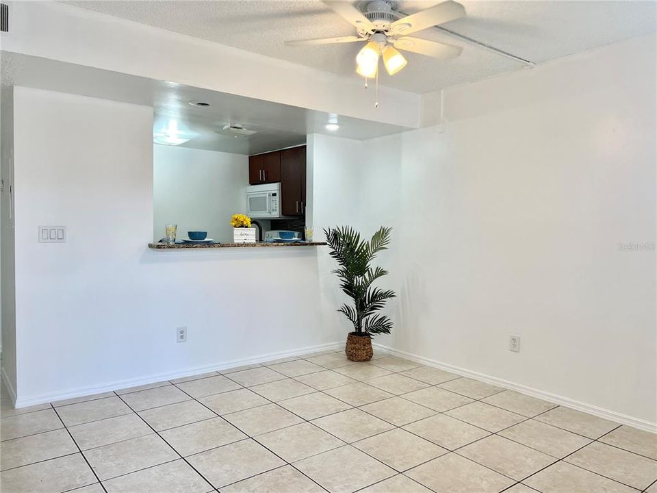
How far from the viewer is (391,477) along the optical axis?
7.36 ft

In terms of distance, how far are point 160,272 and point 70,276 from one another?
0.60 meters

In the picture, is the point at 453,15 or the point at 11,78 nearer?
the point at 453,15

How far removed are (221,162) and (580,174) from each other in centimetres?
402

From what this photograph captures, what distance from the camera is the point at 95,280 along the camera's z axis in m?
3.30

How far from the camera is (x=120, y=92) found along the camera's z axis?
3121 millimetres

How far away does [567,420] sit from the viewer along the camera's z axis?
294 cm

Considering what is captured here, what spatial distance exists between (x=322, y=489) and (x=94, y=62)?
250 cm

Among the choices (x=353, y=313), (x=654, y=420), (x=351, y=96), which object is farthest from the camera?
(x=353, y=313)

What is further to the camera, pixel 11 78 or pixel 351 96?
pixel 351 96

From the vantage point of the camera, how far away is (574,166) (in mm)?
3113

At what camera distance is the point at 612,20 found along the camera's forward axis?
102 inches

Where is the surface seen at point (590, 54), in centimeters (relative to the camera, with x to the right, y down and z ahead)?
(164, -120, 302)

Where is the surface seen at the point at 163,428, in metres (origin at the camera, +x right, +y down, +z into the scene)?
(-0.94, 1.04, 2.74)

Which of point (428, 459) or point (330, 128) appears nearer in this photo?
point (428, 459)

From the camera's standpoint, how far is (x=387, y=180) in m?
4.46

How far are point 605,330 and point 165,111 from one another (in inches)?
134

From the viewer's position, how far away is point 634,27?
106 inches

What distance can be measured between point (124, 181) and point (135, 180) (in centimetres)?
8

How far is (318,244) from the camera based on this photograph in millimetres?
4266

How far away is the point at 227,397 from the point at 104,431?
799 mm

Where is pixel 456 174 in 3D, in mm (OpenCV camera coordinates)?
(1023, -579, 3857)

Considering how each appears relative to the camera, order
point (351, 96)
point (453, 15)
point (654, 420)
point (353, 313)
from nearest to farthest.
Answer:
point (453, 15) → point (654, 420) → point (351, 96) → point (353, 313)
